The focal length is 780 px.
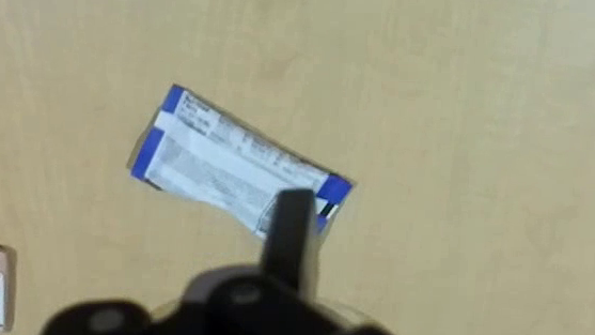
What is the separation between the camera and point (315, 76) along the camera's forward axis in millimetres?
521

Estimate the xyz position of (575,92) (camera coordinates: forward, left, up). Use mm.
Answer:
(504, -185, 50)

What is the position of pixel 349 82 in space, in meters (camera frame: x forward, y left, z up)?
(0.520, -0.035, 0.057)

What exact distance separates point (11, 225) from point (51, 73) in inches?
4.94

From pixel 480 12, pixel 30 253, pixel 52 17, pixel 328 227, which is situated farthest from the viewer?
pixel 30 253

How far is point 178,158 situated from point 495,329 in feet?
0.881

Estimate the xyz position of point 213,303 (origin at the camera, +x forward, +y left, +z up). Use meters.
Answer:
(0.115, 0.012, -0.019)

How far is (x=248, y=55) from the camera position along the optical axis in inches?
20.50

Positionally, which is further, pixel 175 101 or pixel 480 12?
pixel 175 101

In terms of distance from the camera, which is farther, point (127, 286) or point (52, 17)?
point (127, 286)

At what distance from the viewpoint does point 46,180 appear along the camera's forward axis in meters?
0.579

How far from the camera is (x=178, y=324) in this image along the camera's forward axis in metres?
0.118

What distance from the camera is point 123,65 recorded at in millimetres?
535

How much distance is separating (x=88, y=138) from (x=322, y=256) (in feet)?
0.603

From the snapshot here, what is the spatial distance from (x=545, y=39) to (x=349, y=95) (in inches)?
5.26

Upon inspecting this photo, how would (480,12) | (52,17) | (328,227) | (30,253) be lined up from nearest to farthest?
1. (480,12)
2. (52,17)
3. (328,227)
4. (30,253)

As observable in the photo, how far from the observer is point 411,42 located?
50.3 centimetres

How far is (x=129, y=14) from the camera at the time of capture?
519 millimetres

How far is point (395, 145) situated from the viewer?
535 millimetres

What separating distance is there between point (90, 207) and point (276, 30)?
192 millimetres

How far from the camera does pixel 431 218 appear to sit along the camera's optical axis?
0.556m

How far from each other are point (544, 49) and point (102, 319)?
439 millimetres
